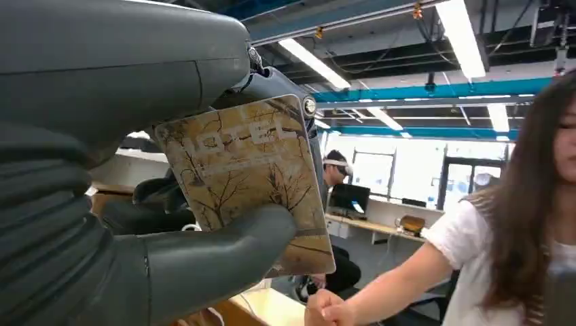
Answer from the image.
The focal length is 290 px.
Tell me how far into the scene the spot at (158, 218) sits, measured from the camera. Round it.
=> 0.65 m from the camera.
What depth does the camera see the spot at (145, 227) at? Round it.
=> I'd say 0.63 m.
How far are the spot at (145, 227) and the spot at (158, 218) from each other? Round it.
=> Straight line: 0.03 m.
